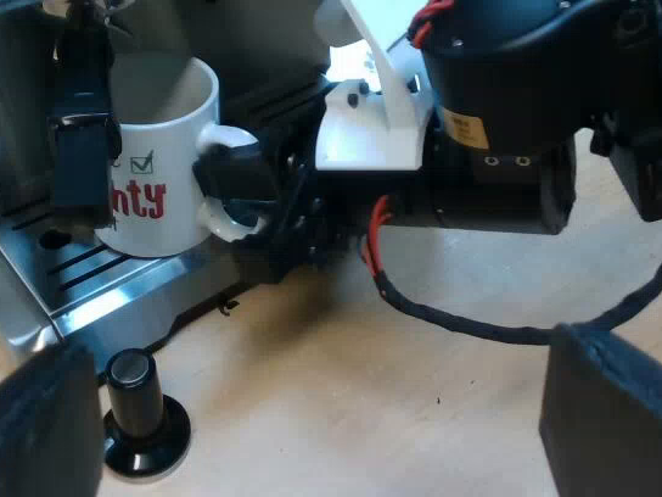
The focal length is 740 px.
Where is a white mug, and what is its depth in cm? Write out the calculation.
Position in the image: (164, 94)
Endpoints: (177, 254), (195, 58)
Apparent span = √((195 − 177)² + (254 − 58)²) = 197 px
Actual span ≈ 11.4 cm
Depth = focal length × actual span ÷ apparent span = 740 × 11.4 ÷ 197 = 42.8 cm
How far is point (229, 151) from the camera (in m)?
0.382
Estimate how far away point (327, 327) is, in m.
0.474
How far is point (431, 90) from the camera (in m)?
0.307
